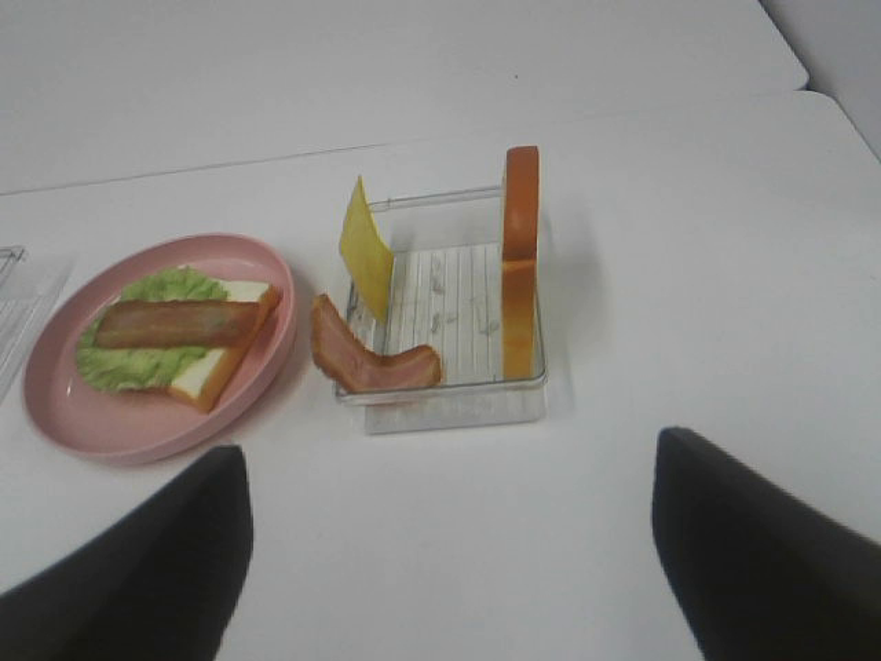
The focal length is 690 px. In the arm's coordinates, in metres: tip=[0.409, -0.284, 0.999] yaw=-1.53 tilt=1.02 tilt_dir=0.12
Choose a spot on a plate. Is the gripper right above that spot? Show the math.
Plate: at (124, 427)
Spot straight below the gripper: below the image
Error right in the image ≈ -0.255 m
Error up in the image ≈ 0.181 m
Image right, in the arm's axes = (cos(yaw), sin(yaw)) = (cos(-1.53), sin(-1.53)) = (0.041, -0.999)
Image up, in the arm's axes = (-sin(yaw), cos(yaw)) = (0.999, 0.041)
Move = error right × image right + error up × image up = -0.255 × (0.041, -0.999) + 0.181 × (0.999, 0.041) = (0.170, 0.262) m
Target = tip + move = (0.409, -0.284) + (0.170, 0.262) = (0.579, -0.022) m
Distance to move = √(0.170² + 0.262²) = 0.312 m
Lined up (within 0.02 m)? 0.312 ≥ 0.02, so no
